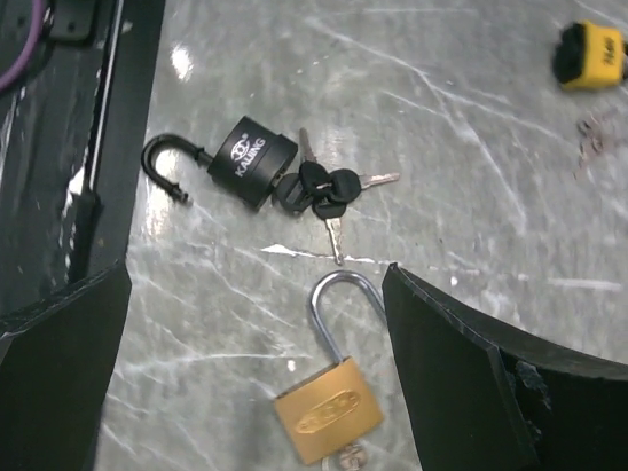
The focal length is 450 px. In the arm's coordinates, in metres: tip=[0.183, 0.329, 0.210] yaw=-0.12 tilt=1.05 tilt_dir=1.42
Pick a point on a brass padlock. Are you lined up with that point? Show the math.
Brass padlock: at (336, 403)
Going straight down, the gripper lands at: (252, 292)
Gap right in the image ≈ 0.061 m
Gap up in the image ≈ -0.079 m
Image right, in the arm's axes = (cos(yaw), sin(yaw)) = (cos(-0.12), sin(-0.12)) = (0.993, -0.120)
Image up, in the arm's axes = (-sin(yaw), cos(yaw)) = (0.120, 0.993)
Move = gap right × image right + gap up × image up = 0.061 × (0.993, -0.120) + (-0.079) × (0.120, 0.993) = (0.051, -0.086) m
Target = tip + move = (0.183, 0.329) + (0.051, -0.086) = (0.234, 0.243) m
Distance to move = √(0.051² + (-0.086)²) = 0.100 m
Lined up (within 0.02 m)? 0.100 ≥ 0.02, so no
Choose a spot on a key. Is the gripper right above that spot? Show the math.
Key: at (347, 460)
Going straight down, the gripper lands at: (252, 292)
Gap right in the image ≈ 0.071 m
Gap up in the image ≈ -0.120 m
Image right, in the arm's axes = (cos(yaw), sin(yaw)) = (cos(-0.12), sin(-0.12)) = (0.993, -0.120)
Image up, in the arm's axes = (-sin(yaw), cos(yaw)) = (0.120, 0.993)
Move = gap right × image right + gap up × image up = 0.071 × (0.993, -0.120) + (-0.120) × (0.120, 0.993) = (0.056, -0.128) m
Target = tip + move = (0.183, 0.329) + (0.056, -0.128) = (0.239, 0.201) m
Distance to move = √(0.056² + (-0.128)²) = 0.140 m
Lined up (within 0.02 m)? 0.140 ≥ 0.02, so no
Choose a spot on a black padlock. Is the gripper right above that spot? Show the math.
Black padlock: at (244, 157)
Going straight down, the gripper lands at: (252, 292)
Gap right in the image ≈ -0.007 m
Gap up in the image ≈ 0.096 m
Image right, in the arm's axes = (cos(yaw), sin(yaw)) = (cos(-0.12), sin(-0.12)) = (0.993, -0.120)
Image up, in the arm's axes = (-sin(yaw), cos(yaw)) = (0.120, 0.993)
Move = gap right × image right + gap up × image up = -0.007 × (0.993, -0.120) + 0.096 × (0.120, 0.993) = (0.005, 0.096) m
Target = tip + move = (0.183, 0.329) + (0.005, 0.096) = (0.188, 0.425) m
Distance to move = √(0.005² + 0.096²) = 0.096 m
Lined up (within 0.02 m)? 0.096 ≥ 0.02, so no
